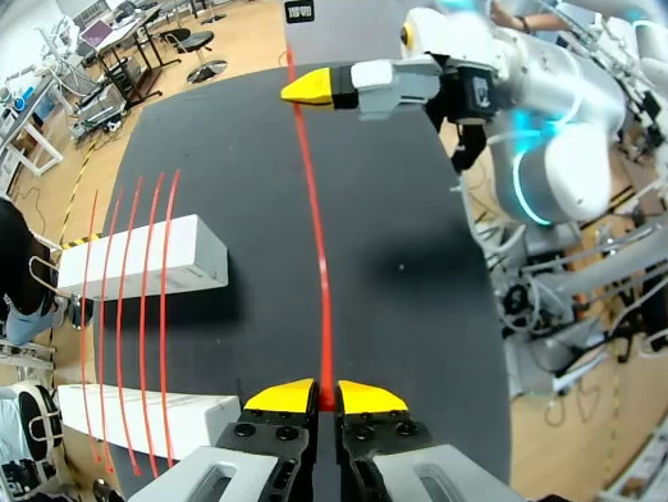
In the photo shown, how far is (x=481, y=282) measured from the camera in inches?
14.75

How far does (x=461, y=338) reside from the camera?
1.131 feet

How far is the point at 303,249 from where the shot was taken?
389mm

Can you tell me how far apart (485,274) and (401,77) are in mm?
322

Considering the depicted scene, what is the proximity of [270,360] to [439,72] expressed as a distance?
37.5 centimetres

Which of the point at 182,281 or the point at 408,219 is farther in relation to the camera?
the point at 408,219

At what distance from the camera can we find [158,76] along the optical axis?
1872 mm

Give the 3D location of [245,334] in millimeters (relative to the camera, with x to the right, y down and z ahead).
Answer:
(-122, 114, 345)

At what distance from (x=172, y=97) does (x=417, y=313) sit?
0.751m

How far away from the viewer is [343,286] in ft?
1.215

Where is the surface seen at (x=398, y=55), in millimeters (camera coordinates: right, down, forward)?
(386, -1171, 1280)

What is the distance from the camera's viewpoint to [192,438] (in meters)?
0.198

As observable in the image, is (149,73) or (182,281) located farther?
(149,73)

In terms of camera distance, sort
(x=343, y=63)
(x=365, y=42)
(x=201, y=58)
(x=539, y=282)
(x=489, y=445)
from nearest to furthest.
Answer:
(x=489, y=445)
(x=343, y=63)
(x=539, y=282)
(x=365, y=42)
(x=201, y=58)

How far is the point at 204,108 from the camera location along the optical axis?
0.508 metres

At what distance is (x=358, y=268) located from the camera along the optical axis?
1.247ft

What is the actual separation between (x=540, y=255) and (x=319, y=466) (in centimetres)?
111.2
